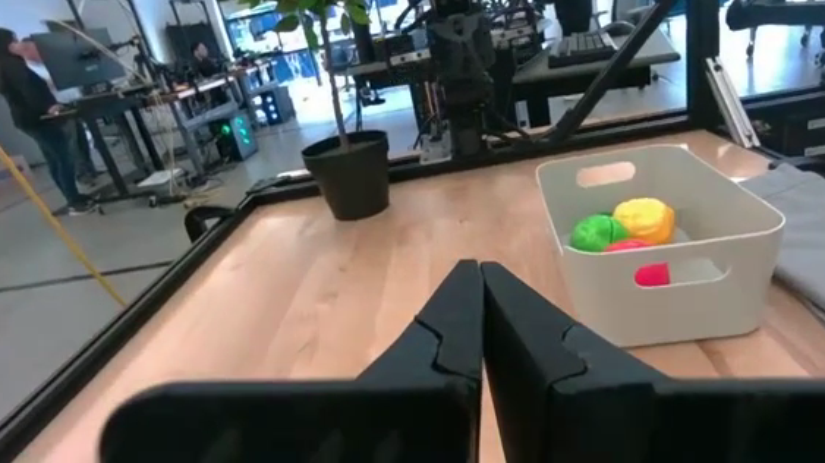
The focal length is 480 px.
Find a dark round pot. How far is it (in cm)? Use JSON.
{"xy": [350, 172], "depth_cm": 61.4}
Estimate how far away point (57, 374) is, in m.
0.399
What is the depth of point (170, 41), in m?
4.494
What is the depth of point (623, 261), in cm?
29.3
